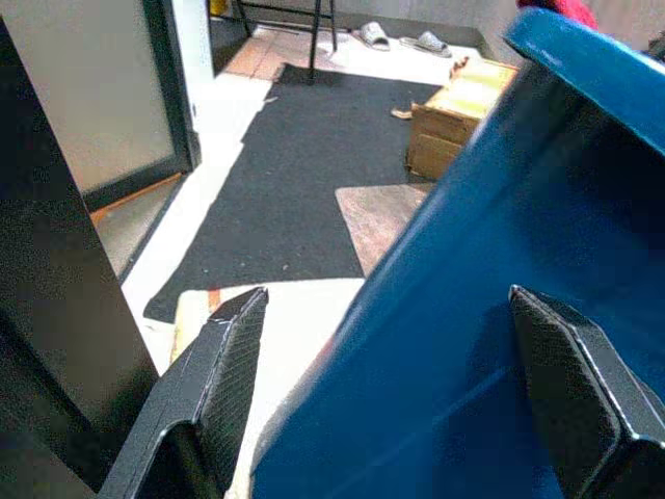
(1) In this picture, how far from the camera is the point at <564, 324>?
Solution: roughly 8 centimeters
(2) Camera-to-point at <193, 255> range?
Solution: roughly 86 centimeters
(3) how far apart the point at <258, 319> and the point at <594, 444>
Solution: roughly 7 centimeters
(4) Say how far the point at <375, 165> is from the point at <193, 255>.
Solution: roughly 55 centimeters
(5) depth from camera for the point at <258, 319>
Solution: roughly 10 centimeters
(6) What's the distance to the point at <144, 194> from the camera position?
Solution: roughly 98 centimeters
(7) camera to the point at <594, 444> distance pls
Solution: roughly 7 centimeters
